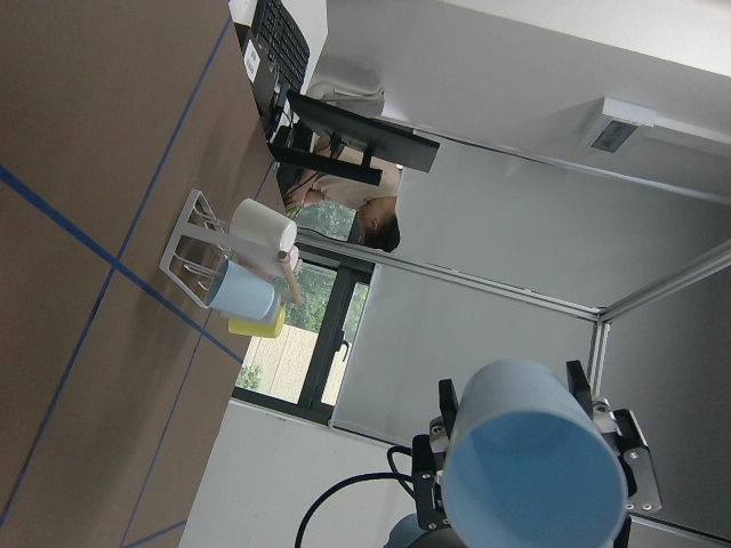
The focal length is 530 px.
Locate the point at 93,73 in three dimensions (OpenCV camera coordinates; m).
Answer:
(-0.266, -0.198, 0.516)

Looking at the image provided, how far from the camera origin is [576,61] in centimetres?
229.8

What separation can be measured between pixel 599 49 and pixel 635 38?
146 millimetres

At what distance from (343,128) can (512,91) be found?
1745 mm

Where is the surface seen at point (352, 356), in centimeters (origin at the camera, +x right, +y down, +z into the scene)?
(-6.9, 40.5, 269.3)

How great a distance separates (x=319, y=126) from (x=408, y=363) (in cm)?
170.2

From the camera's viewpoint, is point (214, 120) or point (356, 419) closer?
point (214, 120)

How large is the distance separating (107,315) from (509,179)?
266.7cm

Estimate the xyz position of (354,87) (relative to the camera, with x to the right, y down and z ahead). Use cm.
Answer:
(-6.1, -102.3, 286.2)

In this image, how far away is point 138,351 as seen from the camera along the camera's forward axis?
2.559ft

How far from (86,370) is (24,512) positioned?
6.59 inches

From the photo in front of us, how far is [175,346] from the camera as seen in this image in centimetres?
91.6

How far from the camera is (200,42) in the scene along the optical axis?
2.321 ft

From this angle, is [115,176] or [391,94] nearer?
[115,176]

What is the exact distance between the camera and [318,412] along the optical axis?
2720 millimetres

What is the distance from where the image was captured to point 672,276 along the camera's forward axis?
1124 millimetres

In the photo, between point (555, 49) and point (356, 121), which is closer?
point (356, 121)

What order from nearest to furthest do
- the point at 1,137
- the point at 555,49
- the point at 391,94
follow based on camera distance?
the point at 1,137
the point at 555,49
the point at 391,94

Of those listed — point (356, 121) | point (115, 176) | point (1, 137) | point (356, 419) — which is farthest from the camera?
point (356, 419)

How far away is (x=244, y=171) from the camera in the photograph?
1.019 m

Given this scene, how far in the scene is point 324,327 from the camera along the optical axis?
9.379 feet

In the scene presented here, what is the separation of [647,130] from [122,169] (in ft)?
8.176

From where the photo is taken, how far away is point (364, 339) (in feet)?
8.908
